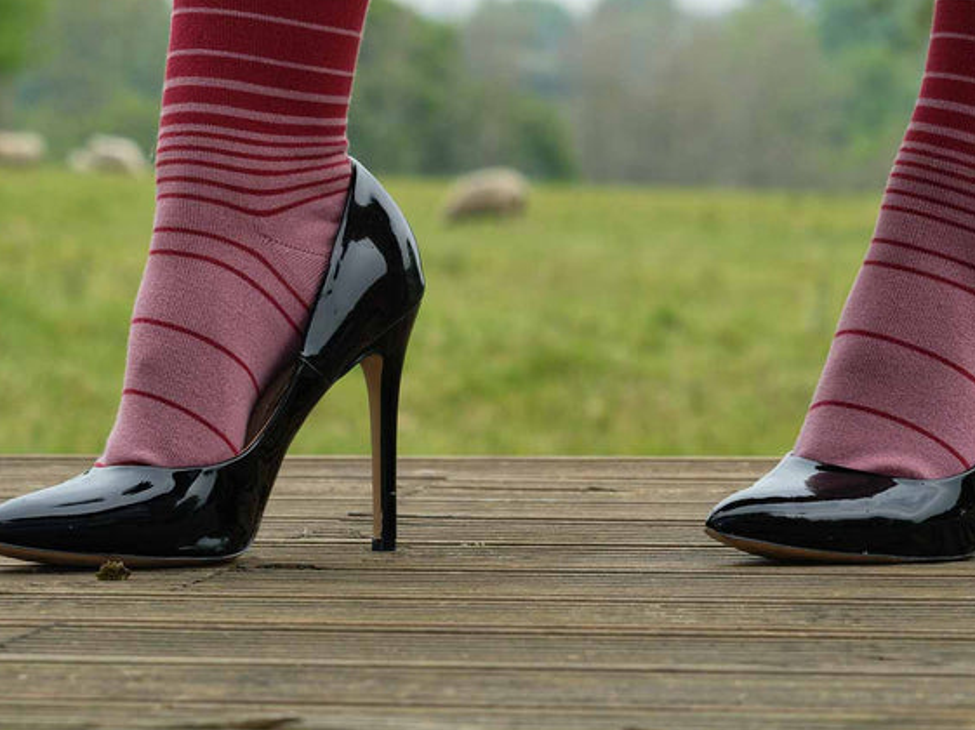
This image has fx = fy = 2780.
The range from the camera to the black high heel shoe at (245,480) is 1.28 metres.
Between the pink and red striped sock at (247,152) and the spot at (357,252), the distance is 0.07 metres.
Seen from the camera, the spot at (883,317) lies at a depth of 1.34 metres.
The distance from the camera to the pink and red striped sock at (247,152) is 1.31 metres.
